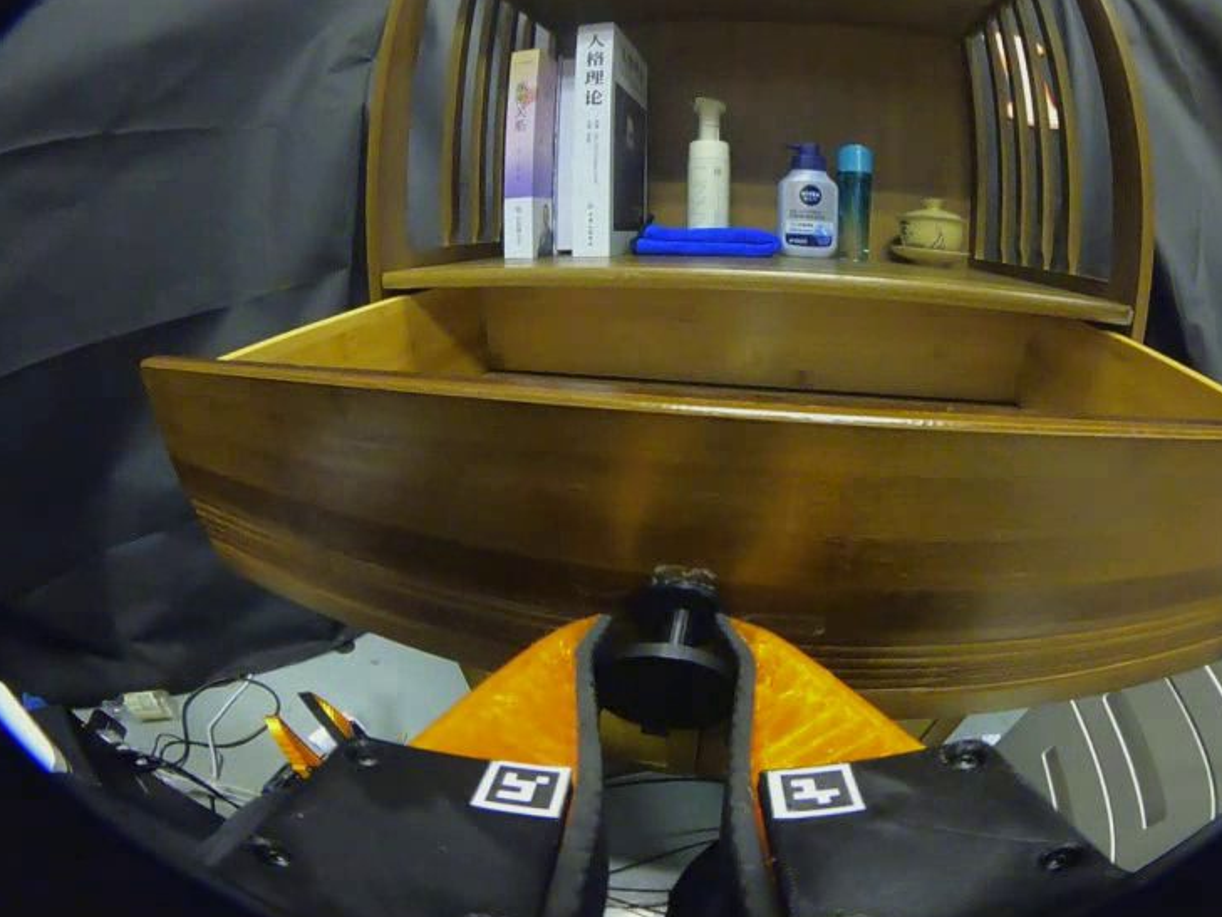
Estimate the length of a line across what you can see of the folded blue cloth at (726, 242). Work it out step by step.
Physical span ≈ 13.4 cm
Edges: (636, 239), (780, 244)
Span in pixels = √((780 - 636)² + (244 - 239)²) = 144 px
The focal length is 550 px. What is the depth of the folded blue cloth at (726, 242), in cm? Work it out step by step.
Distance from the camera = focal length · physical span / span in pixels = 550 · 13.4 / 144 = 51.2 cm
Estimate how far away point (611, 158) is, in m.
0.439
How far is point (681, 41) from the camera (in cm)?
54.8
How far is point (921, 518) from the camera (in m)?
0.131
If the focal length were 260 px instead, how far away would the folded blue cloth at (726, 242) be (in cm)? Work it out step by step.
Distance from the camera = focal length · physical span / span in pixels = 260 · 13.4 / 144 = 24.2 cm
